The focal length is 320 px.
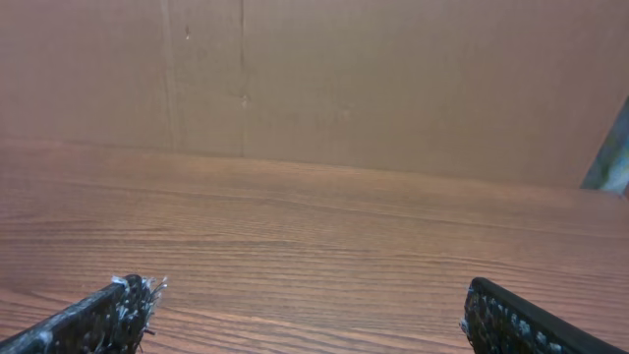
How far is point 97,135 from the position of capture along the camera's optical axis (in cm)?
65.3

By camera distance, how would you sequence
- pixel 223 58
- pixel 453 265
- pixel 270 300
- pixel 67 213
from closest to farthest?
pixel 270 300
pixel 453 265
pixel 67 213
pixel 223 58

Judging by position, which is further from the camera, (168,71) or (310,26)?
(168,71)

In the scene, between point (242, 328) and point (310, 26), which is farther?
point (310, 26)

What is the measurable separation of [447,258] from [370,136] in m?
0.281

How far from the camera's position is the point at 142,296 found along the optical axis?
8.8 cm

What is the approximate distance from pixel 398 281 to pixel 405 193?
0.729 feet

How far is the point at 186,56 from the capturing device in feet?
1.890

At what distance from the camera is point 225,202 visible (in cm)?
48.6

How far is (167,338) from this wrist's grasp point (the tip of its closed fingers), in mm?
245

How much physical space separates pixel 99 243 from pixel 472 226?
0.499 metres

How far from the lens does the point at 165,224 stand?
42.4cm

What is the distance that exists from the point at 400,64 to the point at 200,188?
15.67 inches

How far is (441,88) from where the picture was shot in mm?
560

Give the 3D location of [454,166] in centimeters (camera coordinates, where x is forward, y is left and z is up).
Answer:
(61.8, -27.8, 1.7)

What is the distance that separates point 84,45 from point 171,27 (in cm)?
17.6

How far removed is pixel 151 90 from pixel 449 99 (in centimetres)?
55.4

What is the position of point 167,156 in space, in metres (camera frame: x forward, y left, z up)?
(0.626, 0.283, 0.036)

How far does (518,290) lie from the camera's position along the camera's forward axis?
0.354 m

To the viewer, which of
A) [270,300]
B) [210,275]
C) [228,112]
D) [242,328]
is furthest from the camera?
[228,112]

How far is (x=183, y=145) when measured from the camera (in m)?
0.648

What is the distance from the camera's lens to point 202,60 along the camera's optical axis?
0.577 metres

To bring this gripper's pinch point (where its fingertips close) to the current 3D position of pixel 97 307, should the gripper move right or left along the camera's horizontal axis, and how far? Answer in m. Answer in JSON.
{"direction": "left", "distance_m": 0.048}

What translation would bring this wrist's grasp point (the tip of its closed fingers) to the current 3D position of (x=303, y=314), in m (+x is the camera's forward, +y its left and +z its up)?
(0.213, 0.008, -0.100)

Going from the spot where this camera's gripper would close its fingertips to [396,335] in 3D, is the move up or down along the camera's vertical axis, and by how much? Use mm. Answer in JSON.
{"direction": "down", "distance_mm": 114}

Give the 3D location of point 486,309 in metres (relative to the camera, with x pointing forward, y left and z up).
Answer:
(0.083, -0.046, -0.035)
